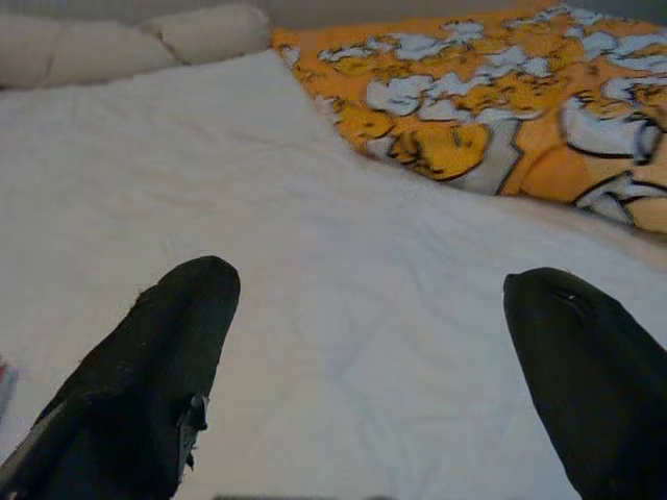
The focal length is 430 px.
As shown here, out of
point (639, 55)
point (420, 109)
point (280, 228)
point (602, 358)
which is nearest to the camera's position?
point (602, 358)

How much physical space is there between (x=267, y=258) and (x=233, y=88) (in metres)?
0.56

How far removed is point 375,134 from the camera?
0.63 meters

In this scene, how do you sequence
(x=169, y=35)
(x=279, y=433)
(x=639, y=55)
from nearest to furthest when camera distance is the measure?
(x=279, y=433)
(x=639, y=55)
(x=169, y=35)

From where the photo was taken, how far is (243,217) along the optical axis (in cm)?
53.8

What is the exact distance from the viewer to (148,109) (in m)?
0.84

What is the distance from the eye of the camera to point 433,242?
472 millimetres

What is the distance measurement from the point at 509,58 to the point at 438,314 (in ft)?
2.37

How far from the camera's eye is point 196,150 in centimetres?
69.0

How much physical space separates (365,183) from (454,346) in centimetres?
27.4

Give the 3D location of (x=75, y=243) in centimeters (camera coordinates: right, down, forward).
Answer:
(-31.7, -1.3, 52.3)

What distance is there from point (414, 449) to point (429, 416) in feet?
0.10

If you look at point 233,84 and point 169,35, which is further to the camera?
point 169,35

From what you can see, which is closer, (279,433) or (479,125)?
(279,433)

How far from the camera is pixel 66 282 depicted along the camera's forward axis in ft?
1.54

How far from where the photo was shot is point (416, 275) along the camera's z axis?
1.429 ft

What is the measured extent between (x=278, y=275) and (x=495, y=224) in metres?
0.25

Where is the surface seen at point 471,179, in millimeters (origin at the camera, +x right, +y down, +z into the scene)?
(169, -92, 536)

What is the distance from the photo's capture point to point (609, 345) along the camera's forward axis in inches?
2.69

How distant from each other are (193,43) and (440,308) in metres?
0.96

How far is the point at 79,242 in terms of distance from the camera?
1.720 ft

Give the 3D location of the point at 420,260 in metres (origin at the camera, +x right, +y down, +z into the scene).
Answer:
(0.089, 0.008, 0.452)
